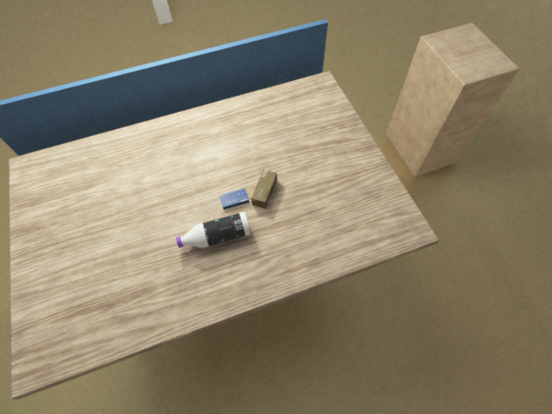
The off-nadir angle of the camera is 30°.
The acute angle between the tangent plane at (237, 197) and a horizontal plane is 0°.
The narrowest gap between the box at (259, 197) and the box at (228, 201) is 1.1cm.
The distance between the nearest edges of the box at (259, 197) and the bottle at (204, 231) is 5.1cm.
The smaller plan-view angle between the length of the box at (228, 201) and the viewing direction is 74°.
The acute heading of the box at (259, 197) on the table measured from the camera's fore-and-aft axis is 20°.
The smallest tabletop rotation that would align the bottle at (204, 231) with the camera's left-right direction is 17°.
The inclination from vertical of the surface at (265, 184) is 90°.
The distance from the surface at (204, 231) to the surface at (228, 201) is 14.7cm.
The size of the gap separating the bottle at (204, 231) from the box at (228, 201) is 5.2cm.
